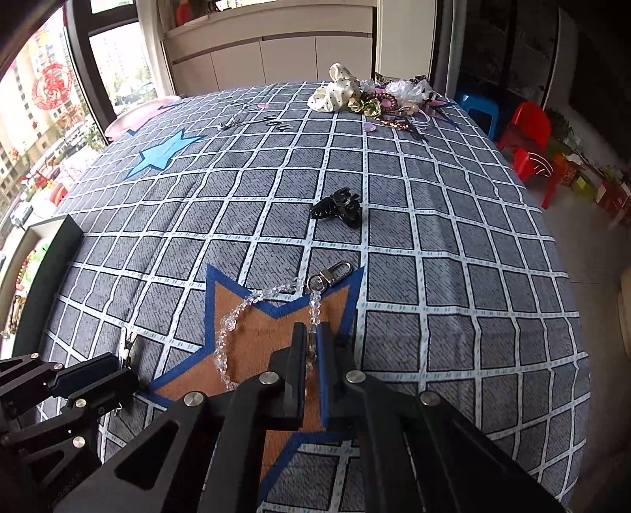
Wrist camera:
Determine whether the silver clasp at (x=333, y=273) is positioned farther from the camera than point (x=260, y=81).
No.
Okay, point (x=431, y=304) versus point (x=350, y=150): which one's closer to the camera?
Point (x=431, y=304).
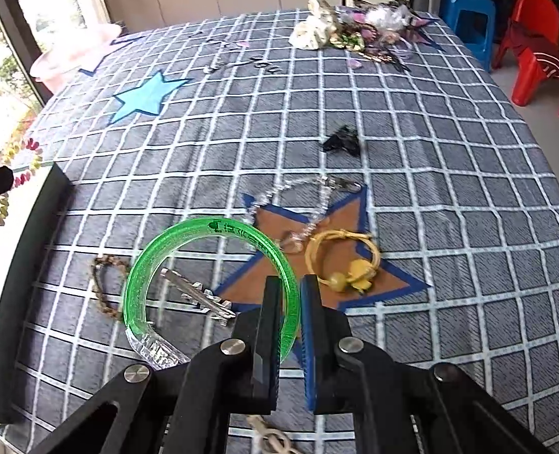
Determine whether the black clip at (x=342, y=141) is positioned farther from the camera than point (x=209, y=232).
Yes.
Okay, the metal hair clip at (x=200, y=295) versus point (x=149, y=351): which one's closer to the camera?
Point (x=149, y=351).
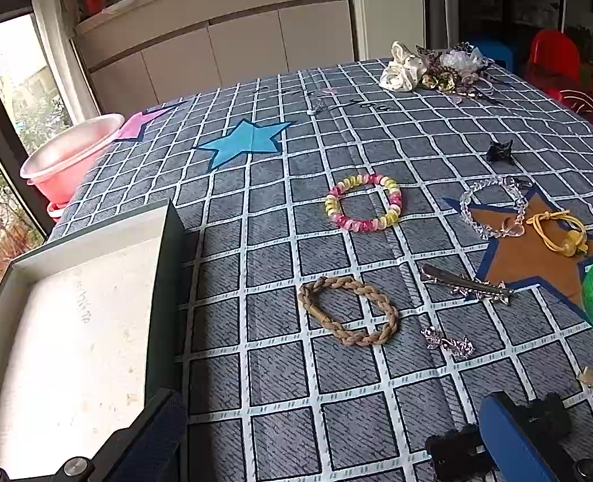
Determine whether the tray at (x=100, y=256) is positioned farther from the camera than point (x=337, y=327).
Yes.
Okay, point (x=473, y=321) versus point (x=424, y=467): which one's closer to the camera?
Point (x=424, y=467).
